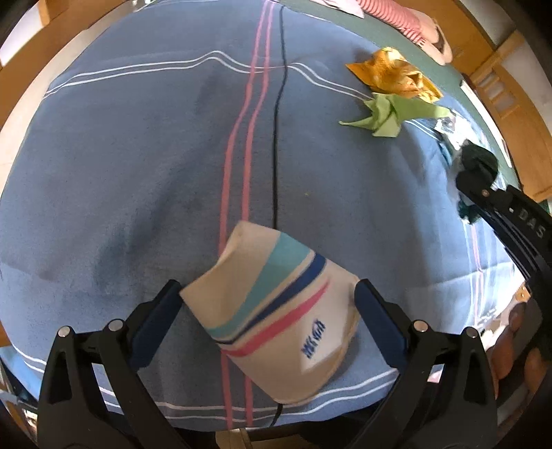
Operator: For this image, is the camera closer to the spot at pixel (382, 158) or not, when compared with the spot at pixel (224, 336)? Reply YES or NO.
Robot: NO.
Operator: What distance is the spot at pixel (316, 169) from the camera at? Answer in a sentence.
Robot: The spot at pixel (316, 169) sits about 0.160 m away.
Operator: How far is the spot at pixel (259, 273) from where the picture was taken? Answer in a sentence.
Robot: It's roughly 0.097 m from the lens.
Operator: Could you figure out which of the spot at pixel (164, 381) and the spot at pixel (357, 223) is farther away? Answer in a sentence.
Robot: I think the spot at pixel (357, 223).
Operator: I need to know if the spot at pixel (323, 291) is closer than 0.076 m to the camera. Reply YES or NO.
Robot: NO.
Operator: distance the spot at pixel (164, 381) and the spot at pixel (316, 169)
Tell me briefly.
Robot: 0.187 m
